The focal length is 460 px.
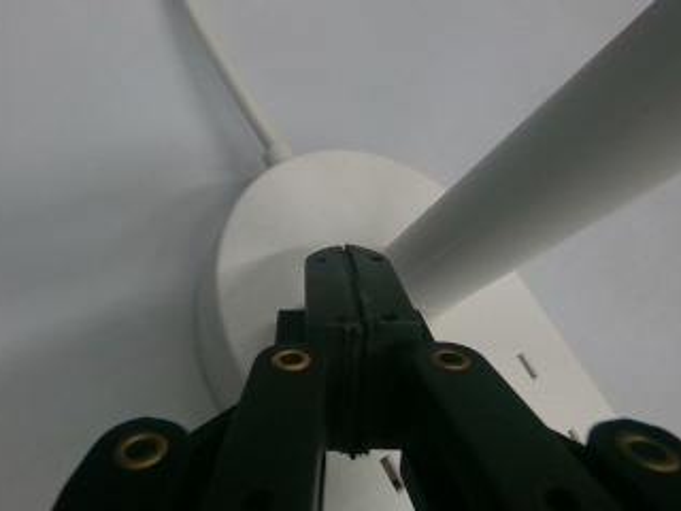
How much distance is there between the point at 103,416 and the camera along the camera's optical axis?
112 millimetres

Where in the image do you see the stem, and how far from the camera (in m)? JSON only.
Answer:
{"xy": [584, 137], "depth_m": 0.072}

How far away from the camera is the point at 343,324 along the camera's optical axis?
2.96 inches

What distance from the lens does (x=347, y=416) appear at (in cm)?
7.7

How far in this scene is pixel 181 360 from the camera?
0.127 meters

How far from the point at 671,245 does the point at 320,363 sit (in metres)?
0.273

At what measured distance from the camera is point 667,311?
0.782 feet

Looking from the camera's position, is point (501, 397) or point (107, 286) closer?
point (501, 397)

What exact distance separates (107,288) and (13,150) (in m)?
0.053

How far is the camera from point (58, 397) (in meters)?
0.110

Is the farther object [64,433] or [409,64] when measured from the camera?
[409,64]

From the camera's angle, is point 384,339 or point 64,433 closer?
point 384,339

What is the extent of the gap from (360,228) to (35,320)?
0.301 ft

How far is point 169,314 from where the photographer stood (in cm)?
13.1

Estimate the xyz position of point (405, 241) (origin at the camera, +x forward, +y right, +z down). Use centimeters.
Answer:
(9.4, 1.3, -0.3)

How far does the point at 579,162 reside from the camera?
7.4 centimetres

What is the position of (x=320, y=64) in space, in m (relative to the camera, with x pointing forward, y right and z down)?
(0.211, -0.010, -0.087)

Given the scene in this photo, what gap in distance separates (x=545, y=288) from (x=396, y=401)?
0.153m
